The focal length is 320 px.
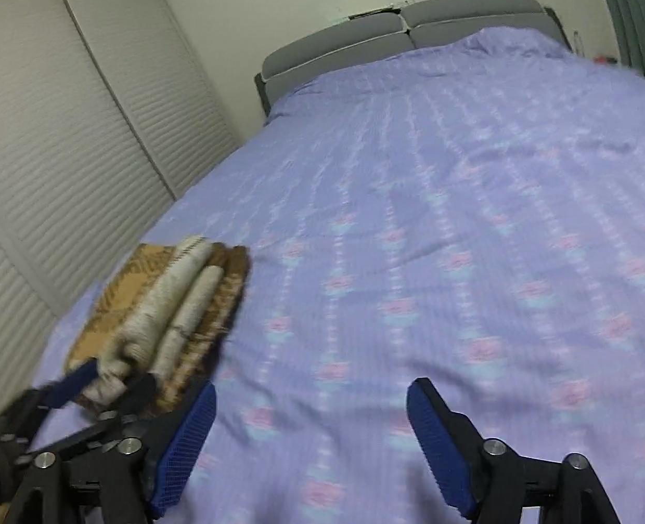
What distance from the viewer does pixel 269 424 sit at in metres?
0.201

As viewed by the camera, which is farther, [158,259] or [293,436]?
[158,259]

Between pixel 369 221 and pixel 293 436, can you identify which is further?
pixel 369 221

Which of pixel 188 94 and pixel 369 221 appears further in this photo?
pixel 188 94

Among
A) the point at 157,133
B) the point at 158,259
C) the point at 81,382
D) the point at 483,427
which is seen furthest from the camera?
the point at 157,133

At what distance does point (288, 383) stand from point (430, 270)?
136 mm

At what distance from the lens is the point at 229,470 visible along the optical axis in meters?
0.182

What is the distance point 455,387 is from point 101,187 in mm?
1509

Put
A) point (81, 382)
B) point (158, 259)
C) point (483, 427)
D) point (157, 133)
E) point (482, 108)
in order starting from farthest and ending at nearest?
point (157, 133)
point (482, 108)
point (158, 259)
point (81, 382)
point (483, 427)

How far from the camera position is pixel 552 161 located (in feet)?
0.897

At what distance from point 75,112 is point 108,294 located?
1341 millimetres

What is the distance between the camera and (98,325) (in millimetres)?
276

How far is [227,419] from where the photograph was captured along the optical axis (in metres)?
0.216

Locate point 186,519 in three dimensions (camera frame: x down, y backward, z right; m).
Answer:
(0.176, -0.155, -0.094)

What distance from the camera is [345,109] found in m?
0.893

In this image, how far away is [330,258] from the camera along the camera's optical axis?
0.303 m

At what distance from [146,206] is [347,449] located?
1.563 meters

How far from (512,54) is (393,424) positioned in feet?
4.370

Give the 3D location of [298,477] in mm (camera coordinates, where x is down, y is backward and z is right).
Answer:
(132, -166, -14)

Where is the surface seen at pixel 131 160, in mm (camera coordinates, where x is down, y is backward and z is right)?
(-524, -1333, -930)

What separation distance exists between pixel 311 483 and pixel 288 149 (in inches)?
27.40

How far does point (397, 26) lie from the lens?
1381 millimetres

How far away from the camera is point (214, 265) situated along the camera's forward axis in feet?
1.004
